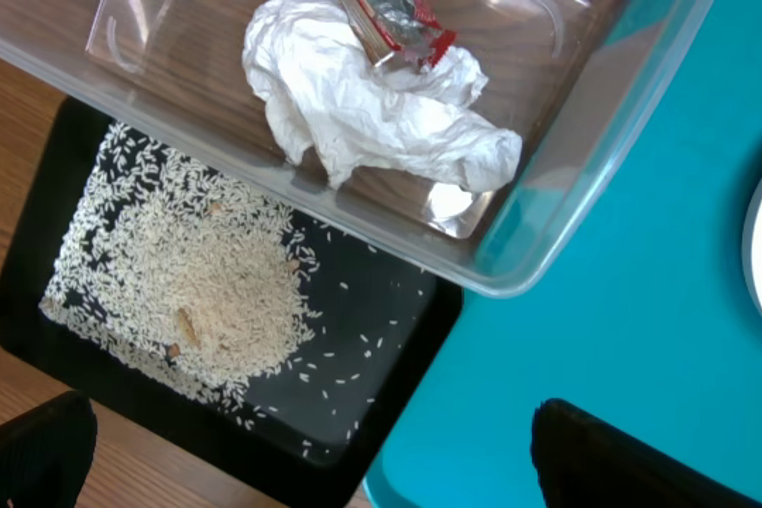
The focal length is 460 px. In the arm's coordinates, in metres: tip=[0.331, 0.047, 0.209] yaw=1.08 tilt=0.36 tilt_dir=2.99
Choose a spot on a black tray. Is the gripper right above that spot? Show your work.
Black tray: pixel (312, 480)
Going straight down, the gripper lands at: (354, 268)
Offset right in the picture: about -0.026 m
Offset up in the picture: about -0.150 m
Picture right, in the arm's axes = (cos(yaw), sin(yaw)) = (cos(1.08), sin(1.08)) = (0.471, 0.882)
Picture up, in the arm's axes = (-sin(yaw), cos(yaw)) = (-0.882, 0.471)
Move = offset right * picture right + offset up * picture up = -0.026 * (0.471, 0.882) + (-0.150) * (-0.882, 0.471) = (0.120, -0.094) m
New position = tip + move = (0.331, 0.047) + (0.120, -0.094) = (0.451, -0.047) m
Distance to move = sqrt(0.120^2 + (-0.094)^2) = 0.152 m
Lined up (within 0.02 m)? 0.152 >= 0.02, so no
